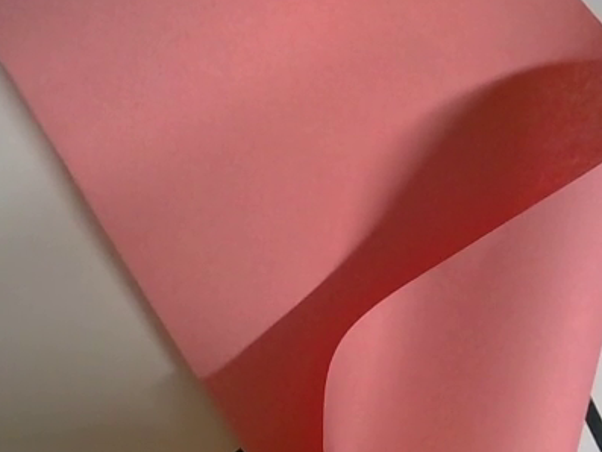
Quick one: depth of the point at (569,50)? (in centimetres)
around 11.8cm
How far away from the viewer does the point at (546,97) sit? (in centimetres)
around 11.5cm
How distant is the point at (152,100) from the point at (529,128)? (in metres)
around 0.068m
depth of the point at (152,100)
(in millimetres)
around 93mm
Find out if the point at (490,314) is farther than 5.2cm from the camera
yes
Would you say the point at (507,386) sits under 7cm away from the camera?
no
